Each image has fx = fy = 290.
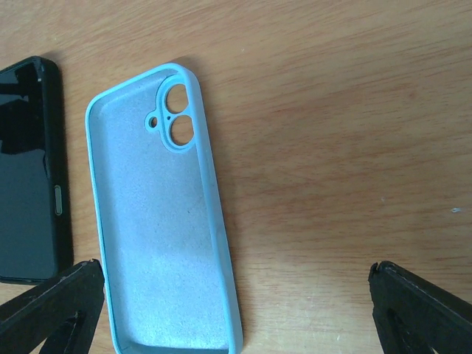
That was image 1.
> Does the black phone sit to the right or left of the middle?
left
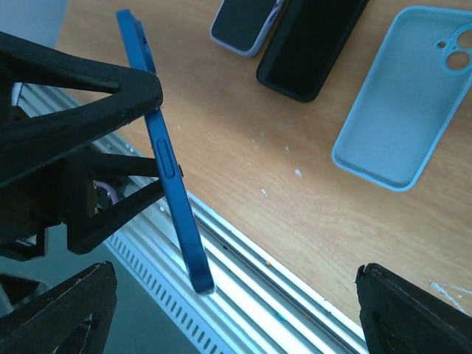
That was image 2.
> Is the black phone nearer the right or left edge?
right
